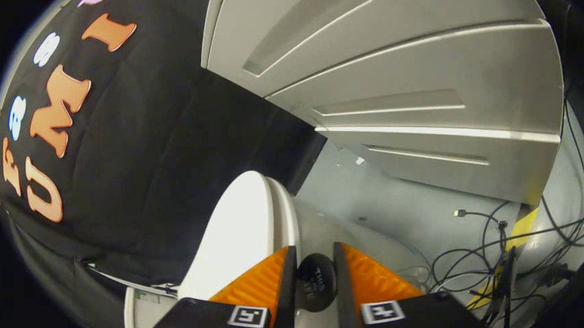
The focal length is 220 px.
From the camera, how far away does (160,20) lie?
0.609 m

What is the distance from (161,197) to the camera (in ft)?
2.998

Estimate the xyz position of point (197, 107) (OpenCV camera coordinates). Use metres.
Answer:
(-0.421, -0.279, 0.867)

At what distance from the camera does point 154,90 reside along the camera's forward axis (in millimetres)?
744

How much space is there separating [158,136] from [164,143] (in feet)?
0.142

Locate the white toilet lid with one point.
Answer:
(241, 234)

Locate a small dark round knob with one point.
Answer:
(316,288)

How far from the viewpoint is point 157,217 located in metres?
0.930

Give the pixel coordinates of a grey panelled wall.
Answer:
[387, 57]

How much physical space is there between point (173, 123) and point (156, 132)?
0.092 m

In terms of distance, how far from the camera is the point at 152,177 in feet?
2.836

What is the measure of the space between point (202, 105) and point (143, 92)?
0.950ft

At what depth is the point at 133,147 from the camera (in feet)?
2.549

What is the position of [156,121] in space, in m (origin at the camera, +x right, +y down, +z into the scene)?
(-0.597, -0.201, 0.798)

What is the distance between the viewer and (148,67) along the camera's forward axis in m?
0.691

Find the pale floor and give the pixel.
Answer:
(387,205)

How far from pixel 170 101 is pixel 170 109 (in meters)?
0.040

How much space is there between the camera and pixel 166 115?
2.663 ft
